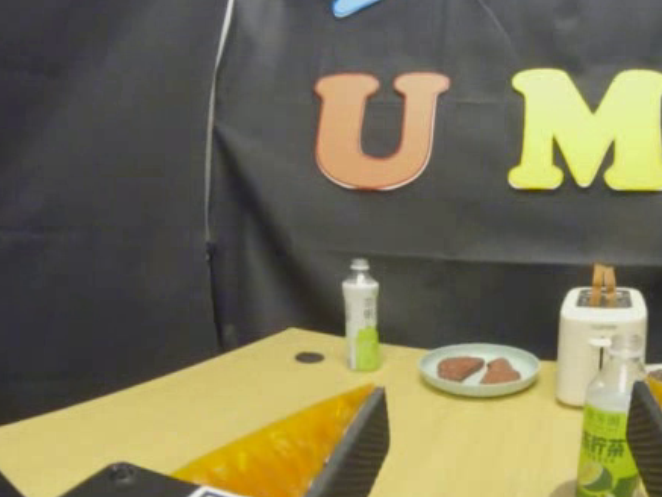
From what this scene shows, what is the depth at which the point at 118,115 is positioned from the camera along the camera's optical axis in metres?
0.906

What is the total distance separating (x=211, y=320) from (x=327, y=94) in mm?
649

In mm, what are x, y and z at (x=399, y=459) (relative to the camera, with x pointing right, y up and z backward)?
(53, -269, -496)

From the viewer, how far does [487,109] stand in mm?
943

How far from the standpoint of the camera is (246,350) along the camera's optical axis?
87.7cm

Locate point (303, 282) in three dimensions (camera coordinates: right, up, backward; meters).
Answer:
(-0.064, -0.087, -1.098)

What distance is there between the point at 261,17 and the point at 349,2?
0.232m

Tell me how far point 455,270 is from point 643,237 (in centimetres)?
38.8

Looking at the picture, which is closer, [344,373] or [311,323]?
[344,373]

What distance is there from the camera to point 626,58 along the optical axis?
0.790 meters

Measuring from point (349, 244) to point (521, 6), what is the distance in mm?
711

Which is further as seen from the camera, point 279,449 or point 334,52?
point 334,52

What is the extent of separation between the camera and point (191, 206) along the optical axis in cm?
107.4

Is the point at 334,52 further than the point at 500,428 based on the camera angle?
Yes

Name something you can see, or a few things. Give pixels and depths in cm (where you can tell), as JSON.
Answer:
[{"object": "white toaster", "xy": [602, 343]}, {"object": "green label", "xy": [608, 443], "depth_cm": 32.1}]

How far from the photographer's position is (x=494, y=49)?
3.041ft

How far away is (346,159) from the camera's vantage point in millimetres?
1060

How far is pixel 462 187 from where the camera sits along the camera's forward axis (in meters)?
0.966
